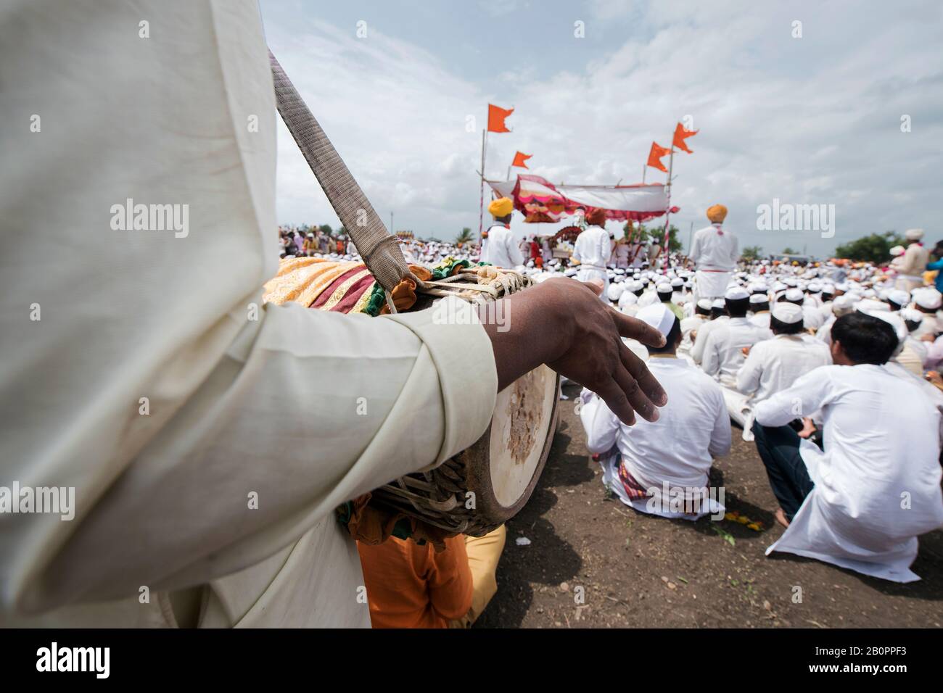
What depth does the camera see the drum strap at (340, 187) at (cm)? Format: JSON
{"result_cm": 66.7}
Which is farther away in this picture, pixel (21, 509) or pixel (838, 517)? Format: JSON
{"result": "pixel (838, 517)"}
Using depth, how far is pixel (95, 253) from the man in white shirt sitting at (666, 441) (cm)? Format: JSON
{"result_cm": 180.2}
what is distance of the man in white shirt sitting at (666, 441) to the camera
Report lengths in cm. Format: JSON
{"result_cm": 190.2}
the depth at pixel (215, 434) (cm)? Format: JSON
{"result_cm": 45.4}
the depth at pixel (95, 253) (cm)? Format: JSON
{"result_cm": 42.9}
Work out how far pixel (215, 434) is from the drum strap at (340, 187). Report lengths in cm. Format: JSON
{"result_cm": 34.3}
